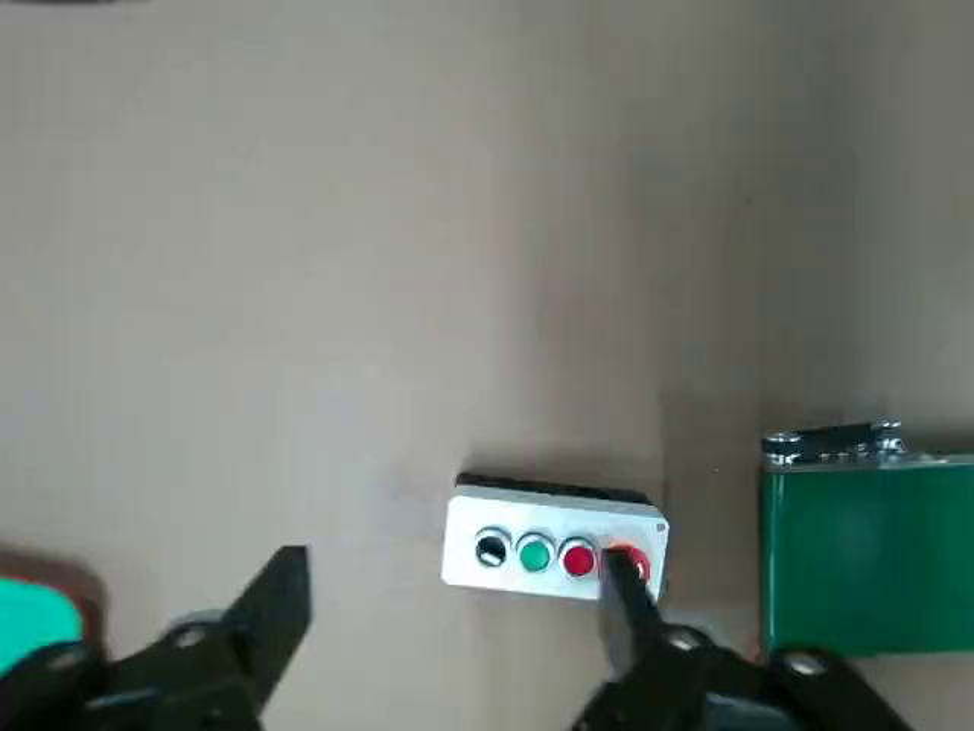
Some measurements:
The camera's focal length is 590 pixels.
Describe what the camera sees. A plain beige surface is seen from above, with a white-faced button box near the lower middle and a dark green flask with a silver and black cap on the right. A bright turquoise object with a red edge is partly visible at the lower left. Two black gripper fingers reach in from the bottom, one of them overlapping the button box.
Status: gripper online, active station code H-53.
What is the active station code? The active station code is H-53.
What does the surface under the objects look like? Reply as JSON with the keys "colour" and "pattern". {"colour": "beige", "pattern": "plain"}
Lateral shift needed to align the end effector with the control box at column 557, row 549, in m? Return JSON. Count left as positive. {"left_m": -0.056}
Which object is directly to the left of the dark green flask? The box with the row of buttons is to the left of the flask.
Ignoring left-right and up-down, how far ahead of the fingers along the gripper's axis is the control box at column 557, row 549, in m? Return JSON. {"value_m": 0.285}
